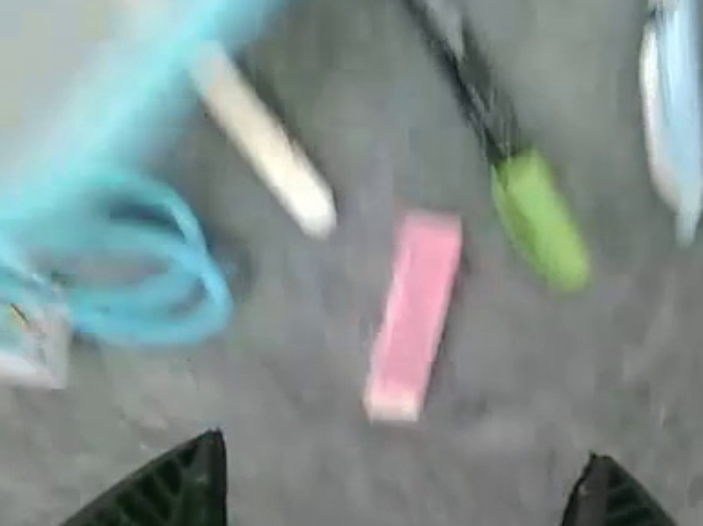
Could you estimate how far the green-capped marker at (486, 121) is from the camera?
Answer:
about 0.242m
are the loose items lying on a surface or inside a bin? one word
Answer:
surface
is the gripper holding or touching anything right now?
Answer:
no, nothing
What distance is the spot at (2, 342) from the camera at?
Answer:
about 0.237m
Taking depth into account, what's the distance between the light blue pen at (669, 59) and the pink eraser at (413, 315)?
Answer:
about 0.100m
The pink eraser at (413, 315) is how far from the camera?
Answer:
about 0.239m
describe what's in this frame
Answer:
A blurry view of a gray surface with a pink block, a white stick, a black and green tool-like item, a coiled light blue cord and a blue and white object at the right edge, with two dark gripper fingertips at the bottom.
